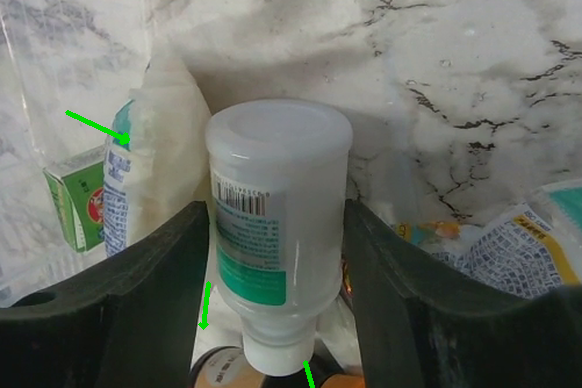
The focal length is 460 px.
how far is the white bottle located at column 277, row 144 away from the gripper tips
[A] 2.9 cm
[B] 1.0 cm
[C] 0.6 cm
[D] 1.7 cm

A

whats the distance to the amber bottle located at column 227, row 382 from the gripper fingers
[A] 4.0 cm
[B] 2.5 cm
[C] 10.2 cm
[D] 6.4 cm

C

